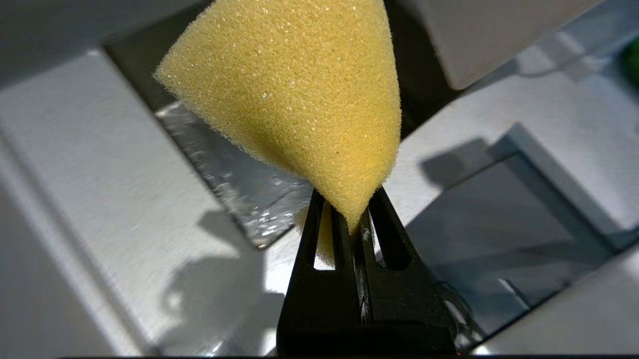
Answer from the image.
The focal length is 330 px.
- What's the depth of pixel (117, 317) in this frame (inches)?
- I'd say 15.3 inches.
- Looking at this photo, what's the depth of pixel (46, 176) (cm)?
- Approximately 42.0 centimetres.
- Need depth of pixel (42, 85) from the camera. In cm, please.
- 45.3 centimetres, roughly.
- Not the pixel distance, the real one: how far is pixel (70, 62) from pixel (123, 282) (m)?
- They're about 0.333 metres apart.
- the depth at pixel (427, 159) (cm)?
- About 51.9 centimetres from the camera.
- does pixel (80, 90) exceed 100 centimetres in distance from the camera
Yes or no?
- No
